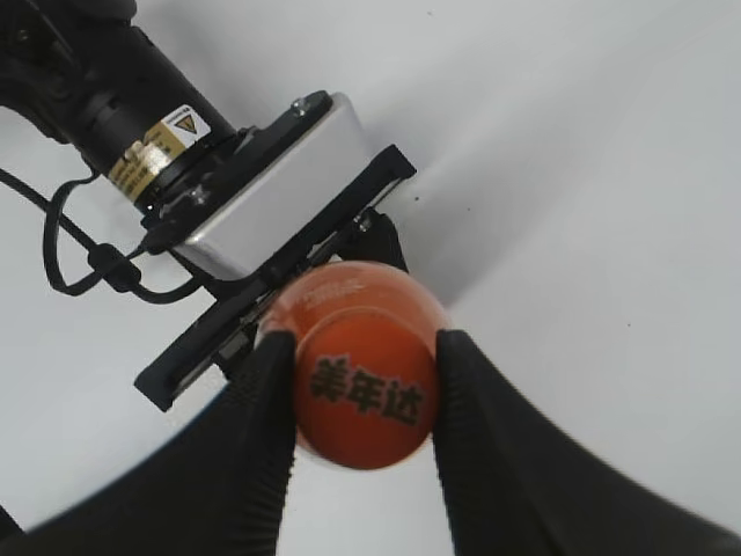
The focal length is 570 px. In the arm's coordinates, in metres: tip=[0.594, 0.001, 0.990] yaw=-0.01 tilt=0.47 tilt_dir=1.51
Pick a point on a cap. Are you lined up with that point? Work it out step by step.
Cap: pixel (367, 395)
Where the gripper would land: (368, 379)
Offset right in the image: about -0.001 m
Offset up in the image: about 0.000 m
Image right, in the arm's axes = (cos(yaw), sin(yaw)) = (cos(-0.01), sin(-0.01)) = (1.000, -0.010)
Image up, in the arm's axes = (-sin(yaw), cos(yaw)) = (0.010, 1.000)
Move = offset right * image right + offset up * image up = -0.001 * (1.000, -0.010) + 0.000 * (0.010, 1.000) = (-0.001, 0.000) m
Target = tip + move = (0.594, 0.001) + (-0.001, 0.000) = (0.593, 0.001) m
Distance to move = sqrt((-0.001)^2 + 0.000^2) = 0.001 m
Lined up (within 0.02 m)? 0.001 < 0.02, so yes
